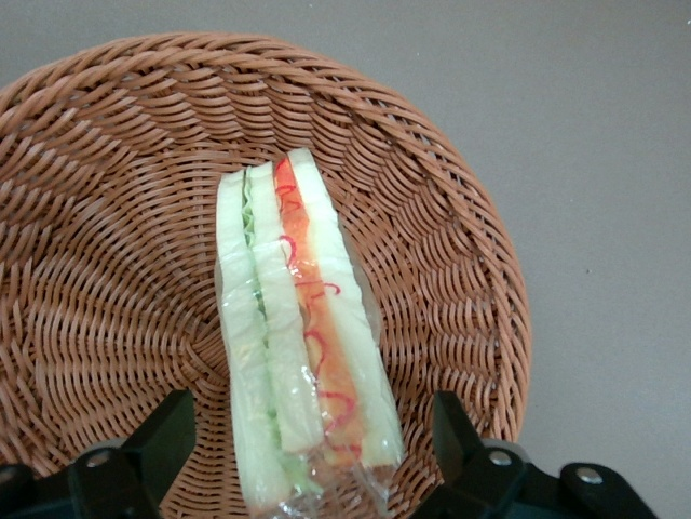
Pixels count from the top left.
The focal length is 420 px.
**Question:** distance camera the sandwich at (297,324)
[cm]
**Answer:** Around 13.8 centimetres.

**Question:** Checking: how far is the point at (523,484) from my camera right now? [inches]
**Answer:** The camera is 3.9 inches from the point at (523,484).

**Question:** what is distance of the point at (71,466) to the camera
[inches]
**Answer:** I'd estimate 4.1 inches.

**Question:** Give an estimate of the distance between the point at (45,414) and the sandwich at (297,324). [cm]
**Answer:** Somewhere around 18.2 centimetres.

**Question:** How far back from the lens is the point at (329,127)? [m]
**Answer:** It's about 0.198 metres away.

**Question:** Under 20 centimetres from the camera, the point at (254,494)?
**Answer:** Yes

